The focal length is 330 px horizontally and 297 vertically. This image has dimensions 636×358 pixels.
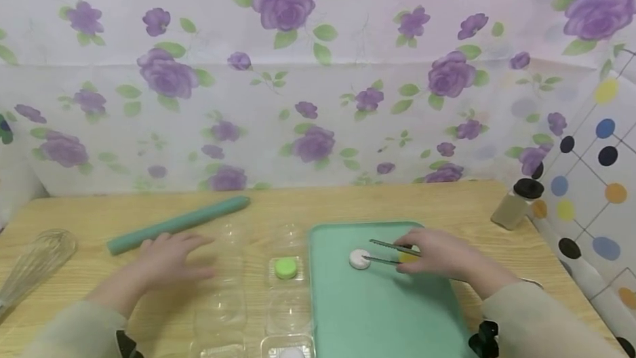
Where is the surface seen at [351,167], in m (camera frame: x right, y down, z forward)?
(0.069, -0.026, 0.696)

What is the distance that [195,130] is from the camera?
1.962ft

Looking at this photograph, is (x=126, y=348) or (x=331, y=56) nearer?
(x=126, y=348)

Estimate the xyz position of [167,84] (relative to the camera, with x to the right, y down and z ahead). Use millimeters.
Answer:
(-240, -166, 536)

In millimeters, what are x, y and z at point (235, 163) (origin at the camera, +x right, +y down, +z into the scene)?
(-163, -33, 660)

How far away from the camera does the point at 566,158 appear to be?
22.70 inches

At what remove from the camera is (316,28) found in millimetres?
504

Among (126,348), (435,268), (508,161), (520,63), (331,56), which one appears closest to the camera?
(126,348)

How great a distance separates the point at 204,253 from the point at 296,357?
24.2cm

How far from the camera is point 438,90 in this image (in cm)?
59.4

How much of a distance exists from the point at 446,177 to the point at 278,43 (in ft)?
1.53

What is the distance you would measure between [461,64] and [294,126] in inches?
11.77

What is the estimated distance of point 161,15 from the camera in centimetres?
46.7

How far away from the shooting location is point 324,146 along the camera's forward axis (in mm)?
651

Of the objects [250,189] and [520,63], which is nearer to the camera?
[520,63]

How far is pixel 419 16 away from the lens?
502 mm

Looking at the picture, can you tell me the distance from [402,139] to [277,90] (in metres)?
0.26

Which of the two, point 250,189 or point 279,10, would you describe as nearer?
point 279,10

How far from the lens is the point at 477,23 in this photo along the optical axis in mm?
524

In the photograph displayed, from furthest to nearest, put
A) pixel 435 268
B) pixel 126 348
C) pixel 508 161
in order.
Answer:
pixel 508 161 → pixel 435 268 → pixel 126 348

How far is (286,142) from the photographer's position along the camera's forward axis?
63.6 cm

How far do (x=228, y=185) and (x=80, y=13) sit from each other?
0.38 metres

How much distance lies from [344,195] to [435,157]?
204mm
